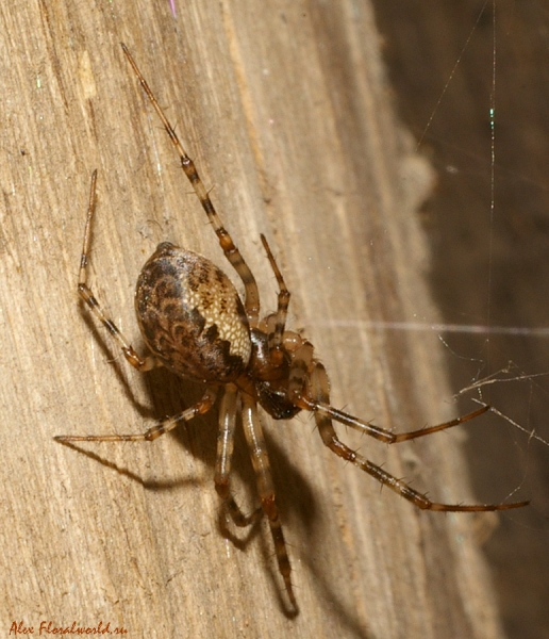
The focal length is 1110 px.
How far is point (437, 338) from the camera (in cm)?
5.2
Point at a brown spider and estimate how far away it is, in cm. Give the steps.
Location: (238, 360)
Endpoints: (94, 173), (426, 509)
Apparent size = √((426 - 94)² + (509 - 173)²) = 472 px
Real size ≈ 1.7 cm
Depth = focal length × real size / apparent size = 1110 × 1.7 / 472 = 4.0 cm
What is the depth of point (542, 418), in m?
0.049
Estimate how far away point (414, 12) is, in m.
0.050
